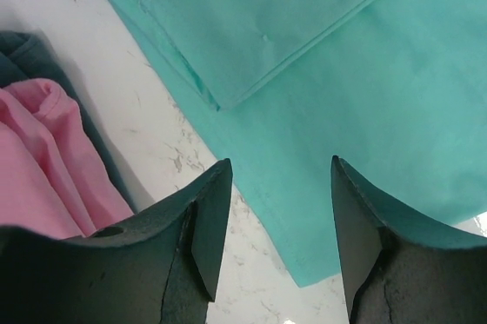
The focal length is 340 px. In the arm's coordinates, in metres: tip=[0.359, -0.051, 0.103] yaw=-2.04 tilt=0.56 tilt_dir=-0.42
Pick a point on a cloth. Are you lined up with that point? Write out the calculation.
Cloth: at (58, 195)
Where the gripper would land: (284, 109)
Gap right in the image ≈ -0.133 m
Gap up in the image ≈ -0.037 m
Image right, in the arm's axes = (cos(yaw), sin(yaw)) = (cos(-2.04), sin(-2.04)) = (-0.452, -0.892)
Image up, in the arm's axes = (-sin(yaw), cos(yaw)) = (0.892, -0.452)
Move = gap right × image right + gap up × image up = -0.133 × (-0.452, -0.892) + (-0.037) × (0.892, -0.452) = (0.027, 0.135) m
Target = tip + move = (0.359, -0.051) + (0.027, 0.135) = (0.386, 0.084) m
Length of the move = √(0.027² + 0.135²) = 0.138 m
Lined up (within 0.02 m)? 0.138 ≥ 0.02, so no
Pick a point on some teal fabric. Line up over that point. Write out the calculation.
Teal fabric: at (430, 90)
Where the gripper would land: (284, 109)
Gap right in the image ≈ 0.098 m
Gap up in the image ≈ 0.014 m
Image right, in the arm's axes = (cos(yaw), sin(yaw)) = (cos(-2.04), sin(-2.04)) = (-0.452, -0.892)
Image up, in the arm's axes = (-sin(yaw), cos(yaw)) = (0.892, -0.452)
Move = gap right × image right + gap up × image up = 0.098 × (-0.452, -0.892) + 0.014 × (0.892, -0.452) = (-0.032, -0.094) m
Target = tip + move = (0.359, -0.051) + (-0.032, -0.094) = (0.327, -0.145) m
Length of the move = √((-0.032)² + (-0.094)²) = 0.099 m
Lined up already (within 0.02 m)? 0.099 ≥ 0.02, so no
